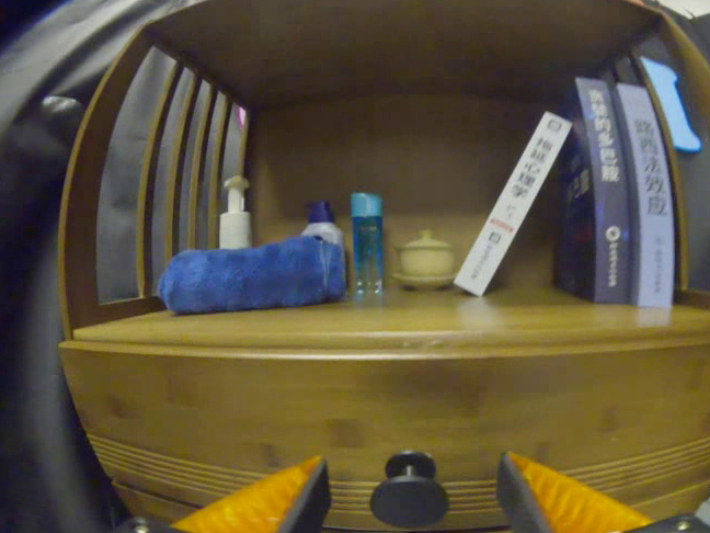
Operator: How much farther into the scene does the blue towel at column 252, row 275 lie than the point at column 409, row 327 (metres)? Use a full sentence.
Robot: Along the optical axis, the blue towel at column 252, row 275 is offset behind the point at column 409, row 327 by 0.103 m.
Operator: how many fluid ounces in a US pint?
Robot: There are 16 US fluid ounces in a US pint.
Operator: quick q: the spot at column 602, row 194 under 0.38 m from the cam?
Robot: yep
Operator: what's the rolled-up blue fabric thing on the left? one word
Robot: Towel
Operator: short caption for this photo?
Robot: Wooden shelf with assorted items
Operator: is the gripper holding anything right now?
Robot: No, it's empty
